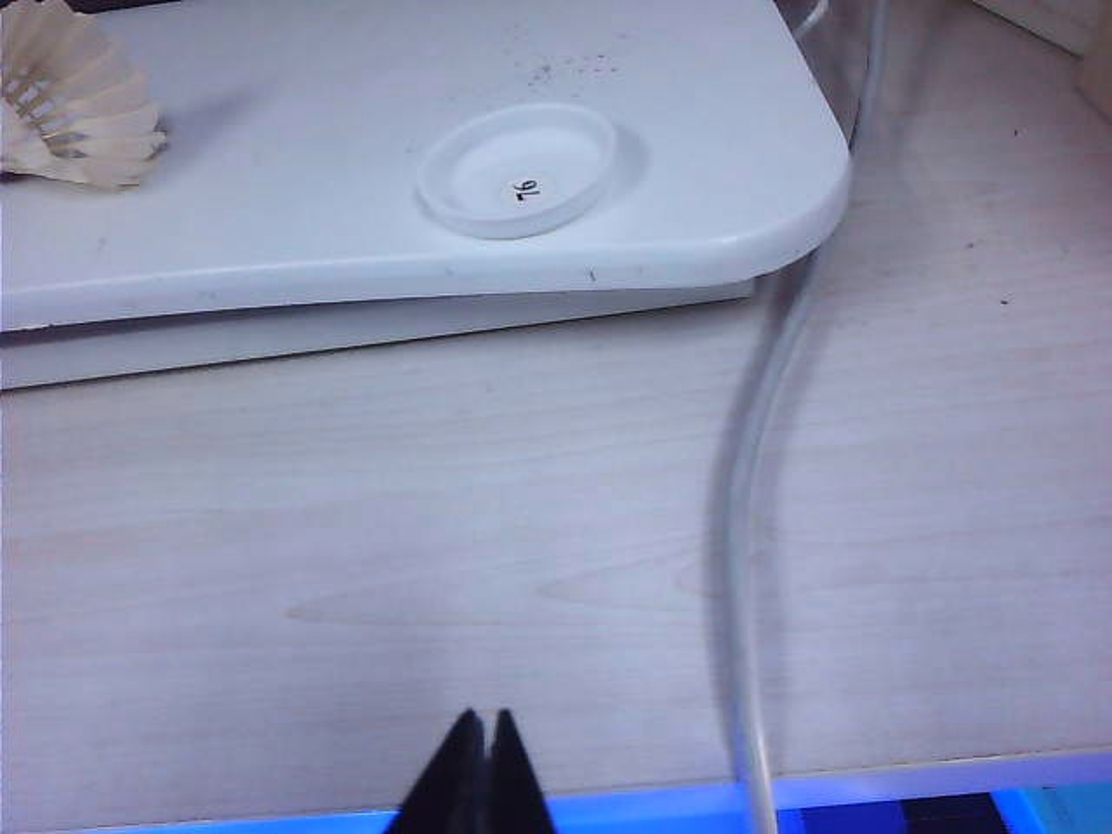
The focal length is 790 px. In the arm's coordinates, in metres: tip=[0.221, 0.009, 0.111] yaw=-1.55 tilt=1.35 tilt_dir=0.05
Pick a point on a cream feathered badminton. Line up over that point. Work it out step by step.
Cream feathered badminton: pixel (79, 113)
Going straight down, the gripper lands: below the image
Gap right in the image ≈ -0.177 m
Gap up in the image ≈ 0.239 m
Image right, in the arm's axes = (cos(yaw), sin(yaw)) = (cos(-1.55), sin(-1.55)) = (0.021, -1.000)
Image up, in the arm's axes = (-sin(yaw), cos(yaw)) = (1.000, 0.021)
Move = gap right × image right + gap up × image up = -0.177 × (0.021, -1.000) + 0.239 × (1.000, 0.021) = (0.235, 0.182) m
Target = tip + move = (0.221, 0.009) + (0.235, 0.182) = (0.456, 0.191) m
Length of the move = √(0.235² + 0.182²) = 0.297 m
Lined up before moving (within 0.02 m)? 0.297 ≥ 0.02, so no
